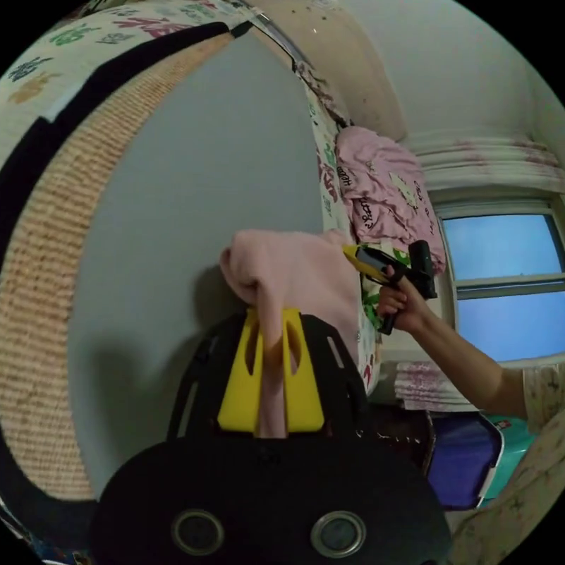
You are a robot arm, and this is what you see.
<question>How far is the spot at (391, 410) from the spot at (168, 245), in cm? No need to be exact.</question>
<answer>164</answer>
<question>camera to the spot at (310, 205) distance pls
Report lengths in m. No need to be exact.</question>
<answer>0.57</answer>
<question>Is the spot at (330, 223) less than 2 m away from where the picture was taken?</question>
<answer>Yes.</answer>
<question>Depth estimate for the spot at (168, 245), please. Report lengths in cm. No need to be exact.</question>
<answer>21</answer>
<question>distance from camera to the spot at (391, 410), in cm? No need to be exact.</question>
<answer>114</answer>
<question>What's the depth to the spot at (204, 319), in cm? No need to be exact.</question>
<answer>24</answer>
